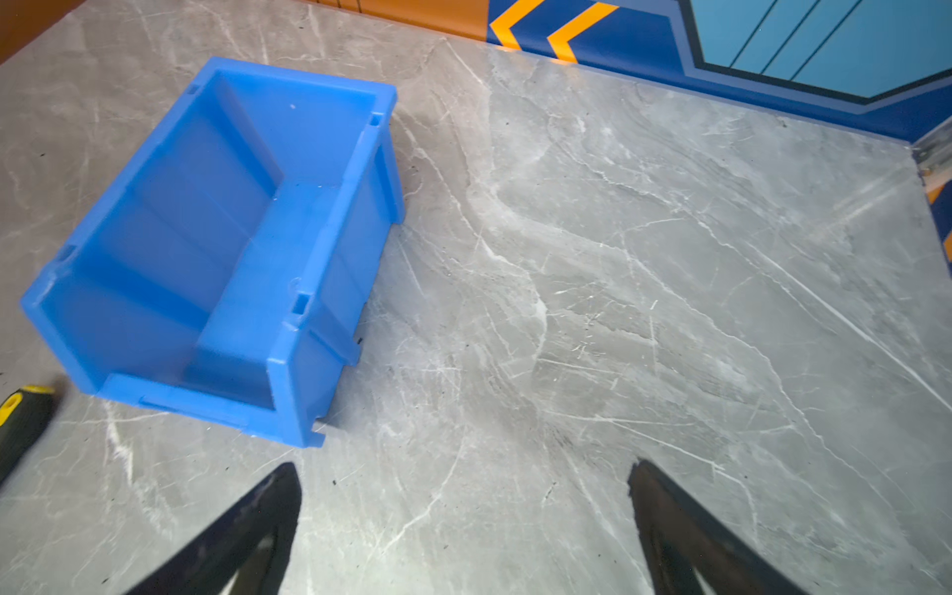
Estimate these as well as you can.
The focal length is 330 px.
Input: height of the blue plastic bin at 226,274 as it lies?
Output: 0.115 m
